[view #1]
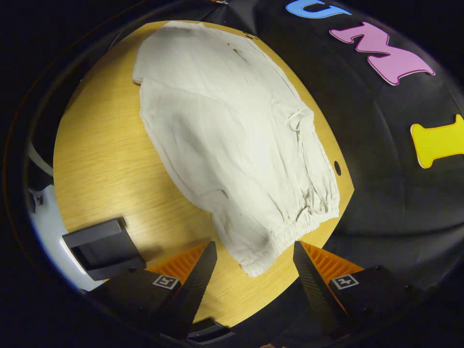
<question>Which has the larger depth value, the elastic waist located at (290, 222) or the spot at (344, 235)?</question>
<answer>The spot at (344, 235).</answer>
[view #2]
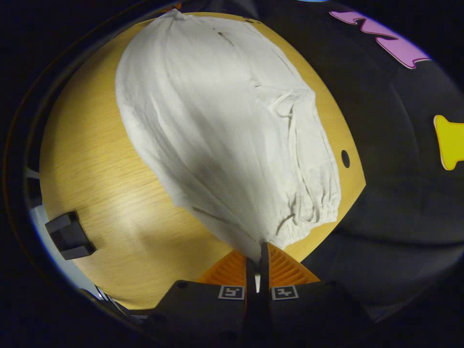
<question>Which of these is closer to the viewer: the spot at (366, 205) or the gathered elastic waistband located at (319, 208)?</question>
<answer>The gathered elastic waistband located at (319, 208).</answer>
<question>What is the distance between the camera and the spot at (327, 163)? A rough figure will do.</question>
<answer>About 260 mm.</answer>
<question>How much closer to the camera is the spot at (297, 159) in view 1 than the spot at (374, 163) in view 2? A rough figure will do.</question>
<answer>52 mm.</answer>
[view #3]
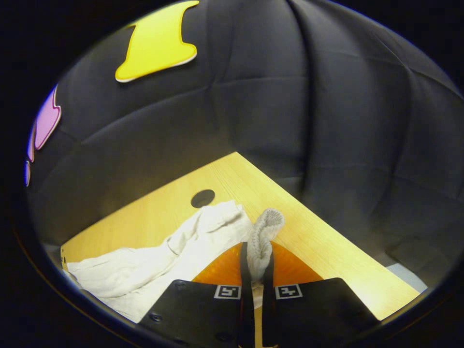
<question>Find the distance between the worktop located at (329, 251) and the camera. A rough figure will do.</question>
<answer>About 130 mm.</answer>
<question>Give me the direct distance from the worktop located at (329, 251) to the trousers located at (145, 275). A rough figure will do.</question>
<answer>About 239 mm.</answer>
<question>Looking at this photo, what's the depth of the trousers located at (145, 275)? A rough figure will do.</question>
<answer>About 142 mm.</answer>
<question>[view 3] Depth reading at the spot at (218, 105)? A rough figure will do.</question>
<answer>About 297 mm.</answer>
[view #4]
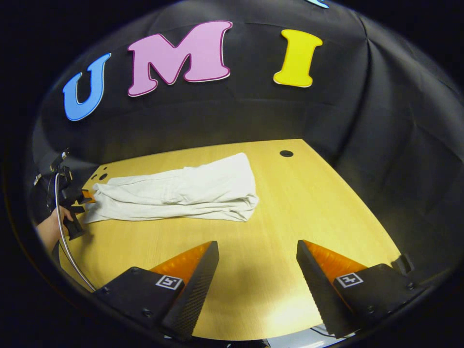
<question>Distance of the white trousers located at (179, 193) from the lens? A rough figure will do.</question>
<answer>About 420 mm.</answer>
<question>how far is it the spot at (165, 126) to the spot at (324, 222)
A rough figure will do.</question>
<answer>About 657 mm.</answer>
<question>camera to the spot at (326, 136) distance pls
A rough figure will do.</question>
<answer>About 626 mm.</answer>
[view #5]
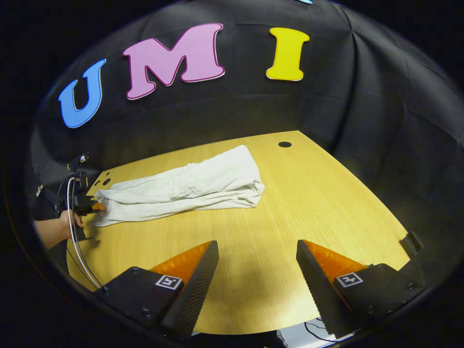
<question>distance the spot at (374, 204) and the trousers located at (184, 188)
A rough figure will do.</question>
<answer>About 569 mm.</answer>
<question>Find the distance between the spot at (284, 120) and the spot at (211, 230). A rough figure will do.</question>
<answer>About 598 mm.</answer>
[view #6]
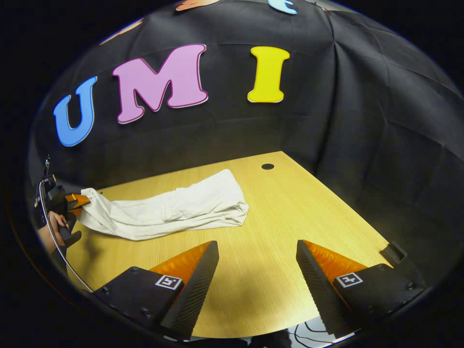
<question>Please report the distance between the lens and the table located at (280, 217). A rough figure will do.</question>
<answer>About 408 mm.</answer>
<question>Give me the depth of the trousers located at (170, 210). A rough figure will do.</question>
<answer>About 467 mm.</answer>
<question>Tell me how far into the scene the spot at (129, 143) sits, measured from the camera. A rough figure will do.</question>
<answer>About 550 mm.</answer>
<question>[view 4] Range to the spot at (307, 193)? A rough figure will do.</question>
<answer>About 414 mm.</answer>
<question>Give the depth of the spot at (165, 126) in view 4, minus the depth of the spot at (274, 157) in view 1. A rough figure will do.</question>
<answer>322 mm.</answer>
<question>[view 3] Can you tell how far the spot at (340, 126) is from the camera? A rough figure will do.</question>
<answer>About 306 mm.</answer>
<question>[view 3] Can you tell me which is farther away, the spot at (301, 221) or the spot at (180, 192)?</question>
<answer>The spot at (180, 192).</answer>
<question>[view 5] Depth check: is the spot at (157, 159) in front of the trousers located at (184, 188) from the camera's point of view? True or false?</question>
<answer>False.</answer>
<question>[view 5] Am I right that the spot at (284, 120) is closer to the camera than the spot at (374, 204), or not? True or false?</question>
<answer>False.</answer>
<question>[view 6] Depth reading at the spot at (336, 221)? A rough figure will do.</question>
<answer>About 345 mm.</answer>
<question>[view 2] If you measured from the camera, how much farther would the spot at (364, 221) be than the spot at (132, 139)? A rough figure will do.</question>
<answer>About 215 mm.</answer>
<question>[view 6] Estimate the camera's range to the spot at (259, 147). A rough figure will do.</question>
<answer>About 737 mm.</answer>
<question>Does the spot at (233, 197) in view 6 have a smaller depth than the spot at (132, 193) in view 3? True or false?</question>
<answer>False.</answer>
